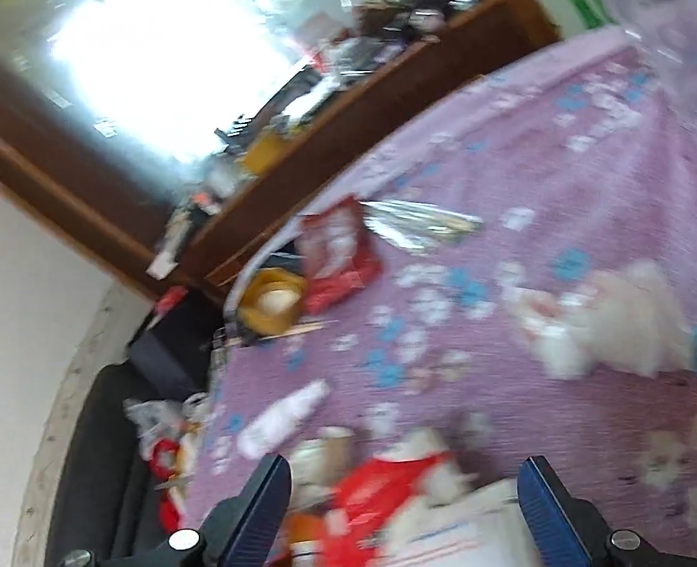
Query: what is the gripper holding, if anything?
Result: it doesn't look like it's holding anything.
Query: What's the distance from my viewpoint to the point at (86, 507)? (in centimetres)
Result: 96.3 cm
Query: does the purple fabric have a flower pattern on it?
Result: yes, it does
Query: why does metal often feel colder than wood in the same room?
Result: metal conducts heat away from your skin faster than wood does.
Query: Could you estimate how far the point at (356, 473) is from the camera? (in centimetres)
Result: 18.0 cm
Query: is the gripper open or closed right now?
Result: the gripper is open, with its two fingers spread apart.
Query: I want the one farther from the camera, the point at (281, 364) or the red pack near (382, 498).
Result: The point at (281, 364)
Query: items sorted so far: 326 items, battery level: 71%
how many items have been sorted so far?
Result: 326 items
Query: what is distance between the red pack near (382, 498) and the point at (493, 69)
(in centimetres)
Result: 66.1 cm
